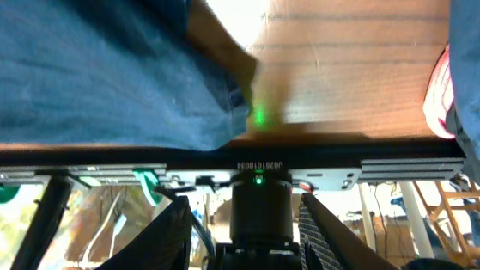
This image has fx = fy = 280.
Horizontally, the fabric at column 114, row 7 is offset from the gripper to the left.
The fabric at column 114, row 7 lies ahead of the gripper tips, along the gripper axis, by eight centimetres.
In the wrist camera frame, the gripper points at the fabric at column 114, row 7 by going up.
